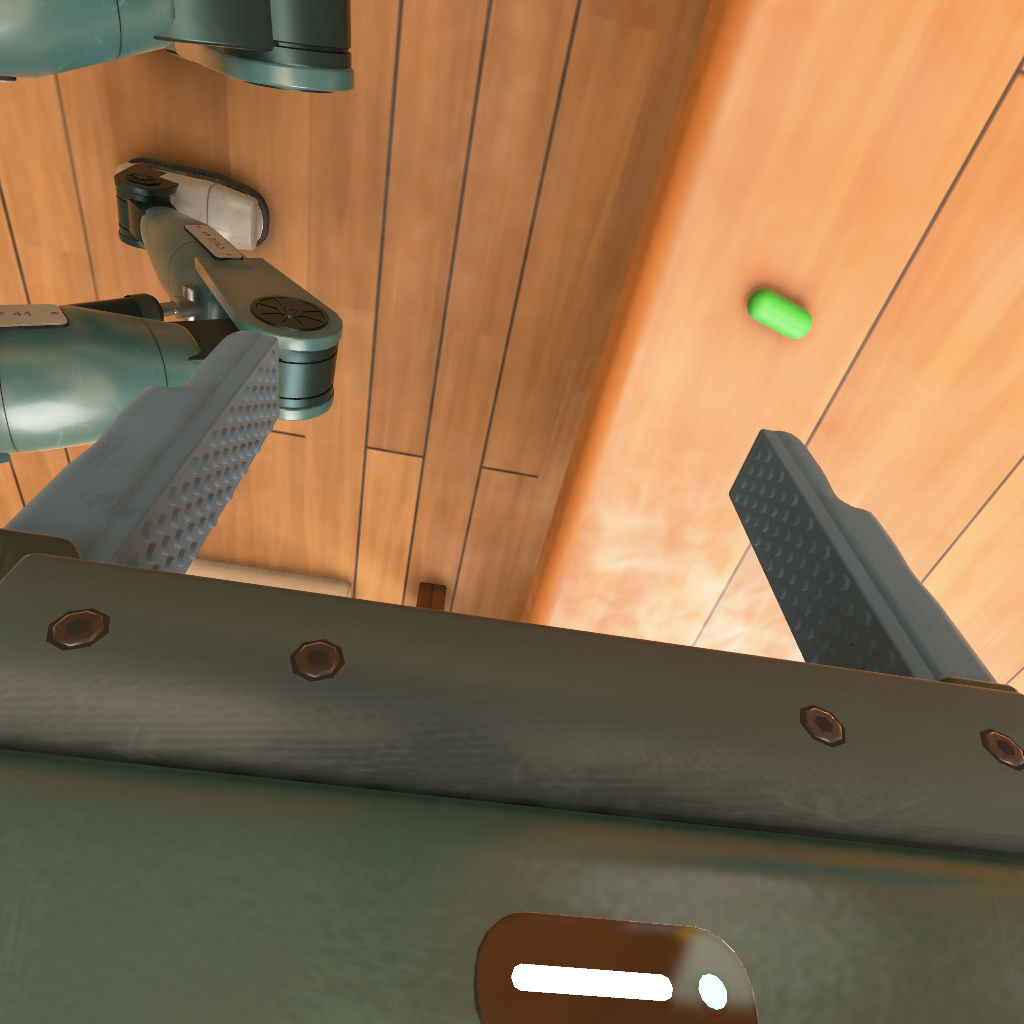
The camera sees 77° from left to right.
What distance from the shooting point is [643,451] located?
379 millimetres

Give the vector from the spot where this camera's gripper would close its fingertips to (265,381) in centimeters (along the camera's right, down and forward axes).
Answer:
(-5.4, -0.6, -1.7)

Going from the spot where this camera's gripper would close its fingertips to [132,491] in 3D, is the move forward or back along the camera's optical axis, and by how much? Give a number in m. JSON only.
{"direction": "back", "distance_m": 0.060}

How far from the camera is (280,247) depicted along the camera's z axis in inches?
38.75

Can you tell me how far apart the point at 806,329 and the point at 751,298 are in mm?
32

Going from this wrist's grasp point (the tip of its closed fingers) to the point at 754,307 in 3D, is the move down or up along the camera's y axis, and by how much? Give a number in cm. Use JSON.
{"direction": "up", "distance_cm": 7.9}

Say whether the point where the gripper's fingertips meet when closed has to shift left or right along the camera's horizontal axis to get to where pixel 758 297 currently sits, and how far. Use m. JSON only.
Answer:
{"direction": "right", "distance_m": 0.118}

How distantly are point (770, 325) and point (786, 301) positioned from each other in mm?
13

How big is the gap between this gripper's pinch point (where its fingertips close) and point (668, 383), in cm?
22.3

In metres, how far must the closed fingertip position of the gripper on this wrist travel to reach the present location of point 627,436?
0.232

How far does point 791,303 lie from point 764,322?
0.59 inches

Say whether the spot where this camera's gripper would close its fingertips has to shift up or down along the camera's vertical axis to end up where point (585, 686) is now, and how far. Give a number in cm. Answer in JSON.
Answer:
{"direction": "down", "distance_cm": 3.8}

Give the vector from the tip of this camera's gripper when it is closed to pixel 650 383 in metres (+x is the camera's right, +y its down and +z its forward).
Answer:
(0.074, -0.049, 0.201)

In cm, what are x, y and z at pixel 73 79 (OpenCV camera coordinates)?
(-58.4, -57.6, 85.5)

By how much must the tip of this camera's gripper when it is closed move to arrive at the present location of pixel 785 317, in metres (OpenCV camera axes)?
(0.132, -0.074, 0.164)

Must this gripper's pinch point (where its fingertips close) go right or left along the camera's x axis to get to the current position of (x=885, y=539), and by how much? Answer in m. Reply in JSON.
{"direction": "right", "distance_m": 0.068}

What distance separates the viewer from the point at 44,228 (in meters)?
0.968

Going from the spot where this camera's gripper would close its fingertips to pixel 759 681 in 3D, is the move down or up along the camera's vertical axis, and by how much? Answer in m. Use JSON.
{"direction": "down", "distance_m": 0.039}

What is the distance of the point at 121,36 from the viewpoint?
0.413 metres

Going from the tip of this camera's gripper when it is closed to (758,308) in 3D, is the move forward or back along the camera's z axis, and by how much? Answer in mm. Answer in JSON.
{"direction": "forward", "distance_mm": 163}
